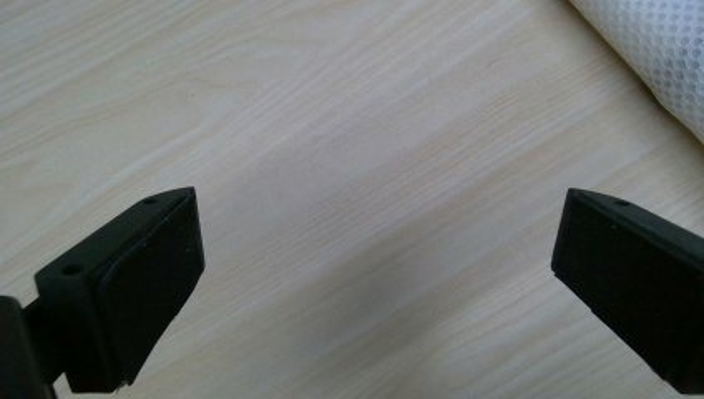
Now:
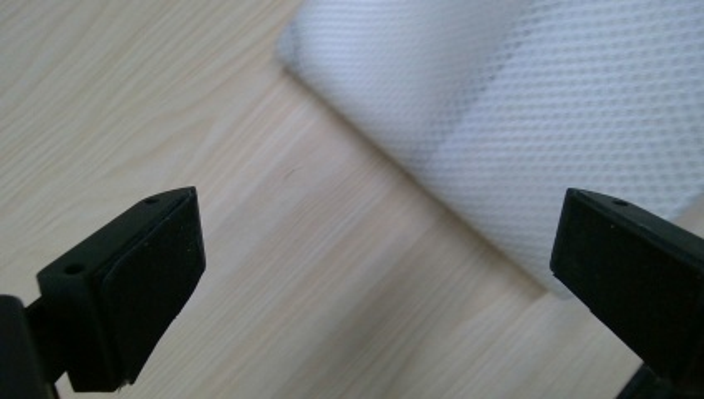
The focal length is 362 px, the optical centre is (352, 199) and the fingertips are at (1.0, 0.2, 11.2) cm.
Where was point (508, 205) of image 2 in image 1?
out of view
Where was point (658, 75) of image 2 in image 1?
out of view
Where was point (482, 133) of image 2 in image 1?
out of view
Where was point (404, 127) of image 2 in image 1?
[658, 29]
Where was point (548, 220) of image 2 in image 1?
out of view
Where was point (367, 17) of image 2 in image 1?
out of view
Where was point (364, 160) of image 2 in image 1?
[592, 60]
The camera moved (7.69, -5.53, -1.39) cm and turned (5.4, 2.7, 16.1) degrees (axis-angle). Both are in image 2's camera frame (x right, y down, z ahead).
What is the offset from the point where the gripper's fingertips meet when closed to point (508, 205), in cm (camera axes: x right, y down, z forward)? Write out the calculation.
Match in image 1: out of view, so can't triangulate
Depth by eye: about 17.0 cm
Right of the camera = (x - centre x) * depth / focal length = (508 - 352) * 17.0 / 362 = 7.3 cm
Down from the camera = (y - centre y) * depth / focal length = (205 - 199) * 17.0 / 362 = 0.3 cm
From the fingertips = (right, down, depth) - fingertips = (7.3, 0.3, 17.0) - (1.0, 0.2, 11.2) = (6.3, 0.1, 5.8) cm
Between the fingers? no
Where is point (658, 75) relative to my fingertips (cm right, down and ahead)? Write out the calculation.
Match in image 1: out of view, so can't triangulate
Depth by eye: about 16.7 cm
Right of the camera: about 14.3 cm
Down from the camera: about -5.8 cm
From the fingertips = (right, down, depth) - fingertips = (14.3, -5.8, 16.7) - (1.0, 0.2, 11.2) = (13.3, -6.0, 5.5) cm
Between the fingers? no
